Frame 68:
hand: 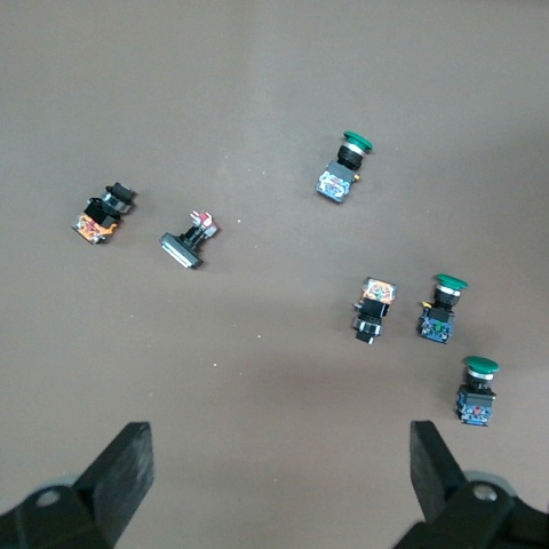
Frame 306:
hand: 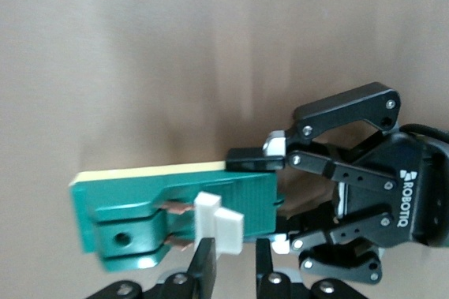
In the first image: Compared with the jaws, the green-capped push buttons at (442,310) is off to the right.
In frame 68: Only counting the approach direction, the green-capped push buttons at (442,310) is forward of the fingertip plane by 35.8 centimeters.
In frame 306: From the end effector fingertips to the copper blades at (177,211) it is 4.0 centimeters.
